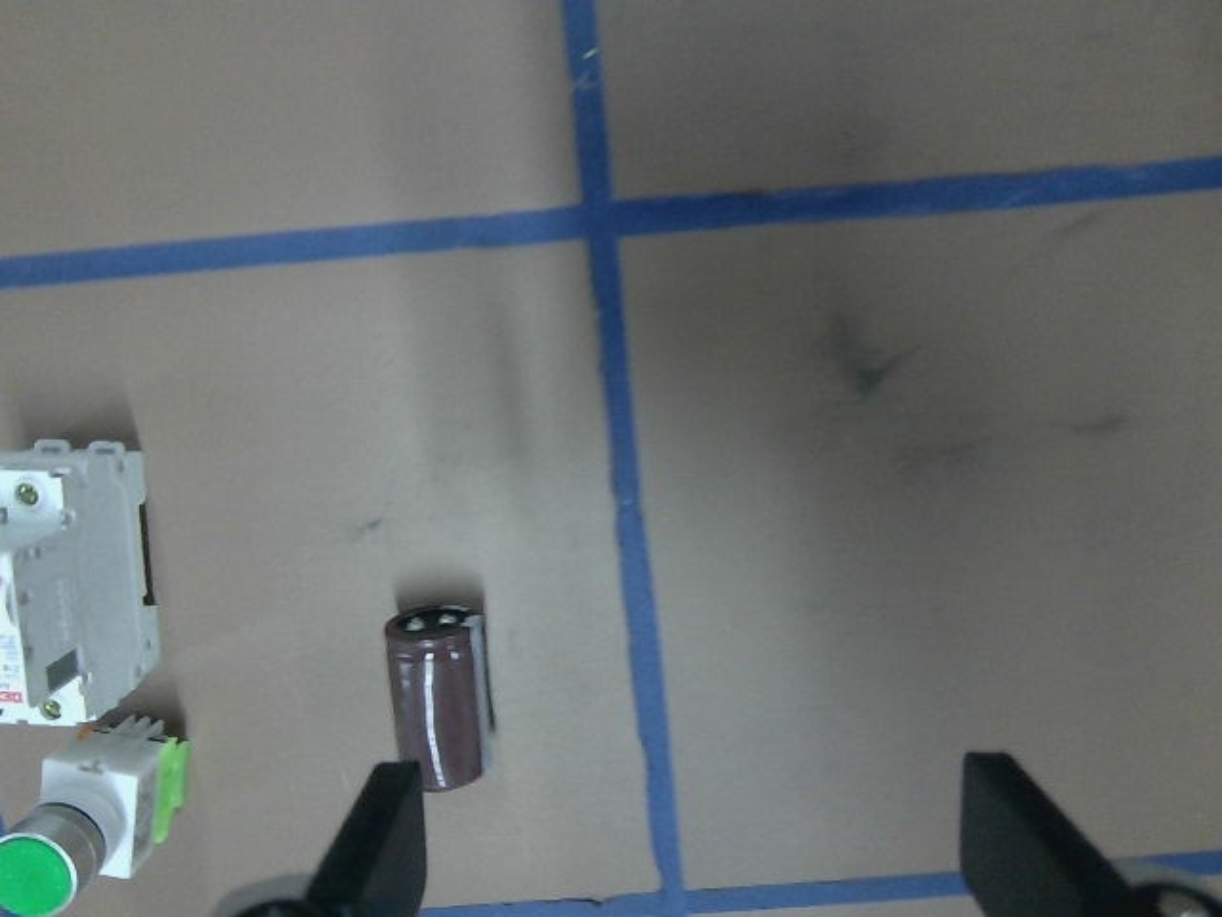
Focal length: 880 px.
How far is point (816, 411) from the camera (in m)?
0.279
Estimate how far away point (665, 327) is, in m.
0.275
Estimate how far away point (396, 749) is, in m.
0.303
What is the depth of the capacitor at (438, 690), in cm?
26.9
